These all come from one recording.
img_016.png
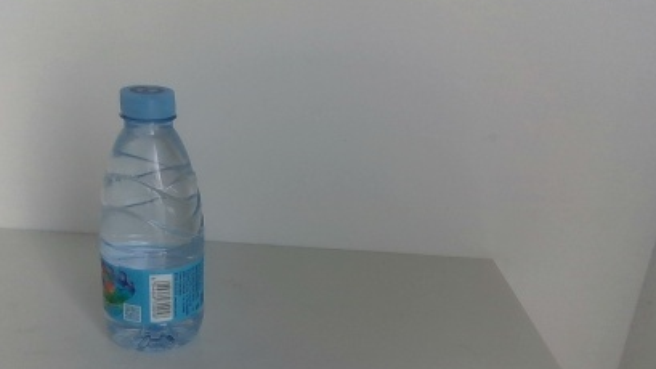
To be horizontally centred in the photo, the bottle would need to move right.
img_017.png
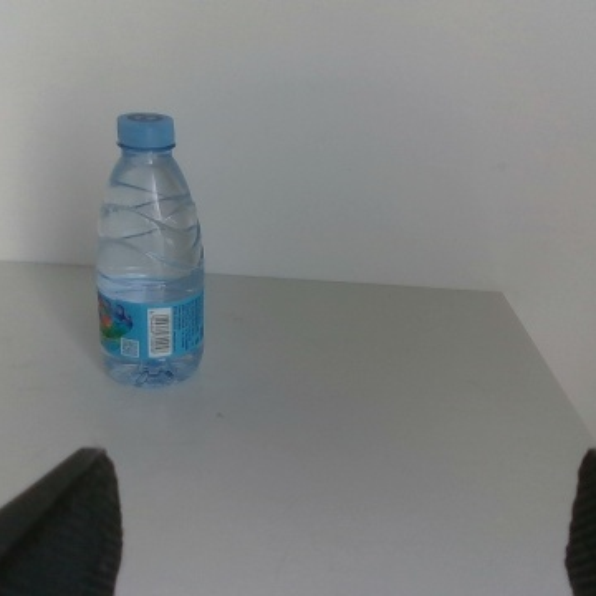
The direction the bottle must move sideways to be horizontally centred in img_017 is right.
